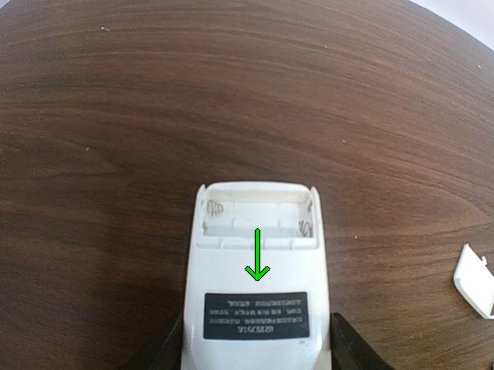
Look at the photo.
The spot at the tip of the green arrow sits two centimetres from the gripper's fingertips.
